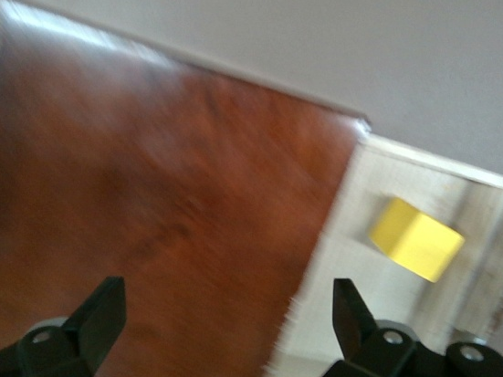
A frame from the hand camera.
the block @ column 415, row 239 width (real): 4.9 cm
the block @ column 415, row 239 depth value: 30.5 cm
